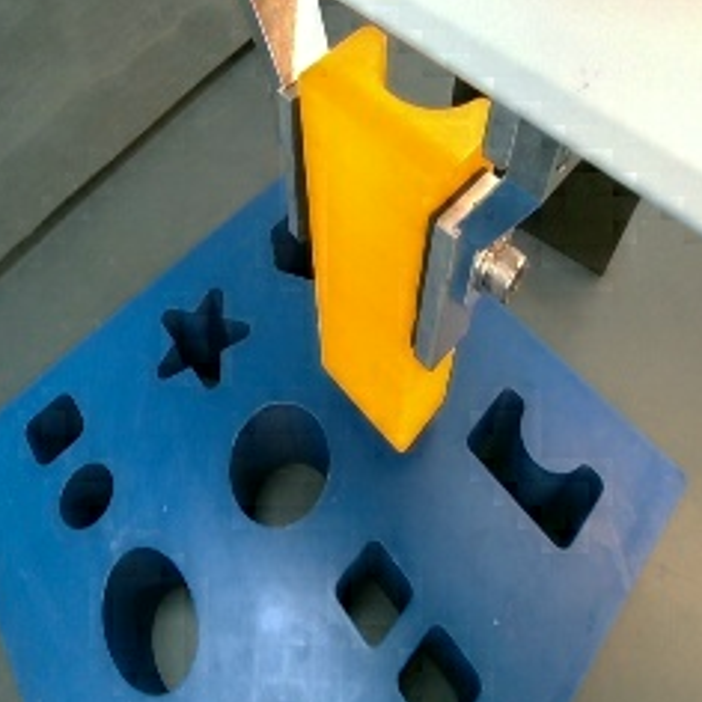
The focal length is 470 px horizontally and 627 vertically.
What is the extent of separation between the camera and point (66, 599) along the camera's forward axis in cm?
17.5

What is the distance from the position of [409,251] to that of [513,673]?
11.9 cm

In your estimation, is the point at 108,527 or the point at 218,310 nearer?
the point at 108,527

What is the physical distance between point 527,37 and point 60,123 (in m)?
0.36

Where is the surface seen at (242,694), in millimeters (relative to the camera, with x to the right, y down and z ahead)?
(-38, 91, 160)

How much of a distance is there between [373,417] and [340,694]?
7.6cm

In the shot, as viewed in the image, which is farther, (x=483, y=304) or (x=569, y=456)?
(x=483, y=304)

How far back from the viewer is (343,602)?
0.636 feet

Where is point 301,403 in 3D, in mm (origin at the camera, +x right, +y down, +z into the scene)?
(-22, 18, 210)

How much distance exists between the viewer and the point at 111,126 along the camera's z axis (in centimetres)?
35.1

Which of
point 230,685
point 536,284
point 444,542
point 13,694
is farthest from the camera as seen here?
point 536,284

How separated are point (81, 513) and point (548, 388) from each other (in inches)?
8.44

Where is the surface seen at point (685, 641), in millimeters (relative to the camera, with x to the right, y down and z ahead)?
(152, 99, 210)

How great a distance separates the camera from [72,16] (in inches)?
13.21

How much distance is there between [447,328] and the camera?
0.428ft

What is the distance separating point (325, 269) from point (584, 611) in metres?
0.13

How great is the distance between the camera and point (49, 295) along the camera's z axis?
30.5 cm

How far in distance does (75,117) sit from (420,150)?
1.077 ft

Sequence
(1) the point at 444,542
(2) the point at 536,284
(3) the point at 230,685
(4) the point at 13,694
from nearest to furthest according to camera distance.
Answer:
1. (3) the point at 230,685
2. (1) the point at 444,542
3. (4) the point at 13,694
4. (2) the point at 536,284

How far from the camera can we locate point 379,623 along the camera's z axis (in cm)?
21.2

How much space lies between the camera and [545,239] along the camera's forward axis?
0.31 metres

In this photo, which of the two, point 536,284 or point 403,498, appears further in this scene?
point 536,284

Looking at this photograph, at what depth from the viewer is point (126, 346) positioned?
22.6cm
